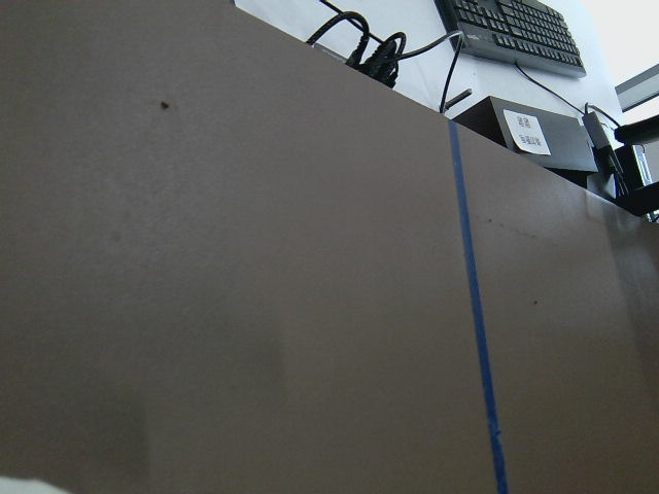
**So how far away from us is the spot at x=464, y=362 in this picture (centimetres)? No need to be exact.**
29

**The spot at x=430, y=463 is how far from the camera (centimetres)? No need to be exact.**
25

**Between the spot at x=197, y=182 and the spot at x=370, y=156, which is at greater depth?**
spot at x=370, y=156

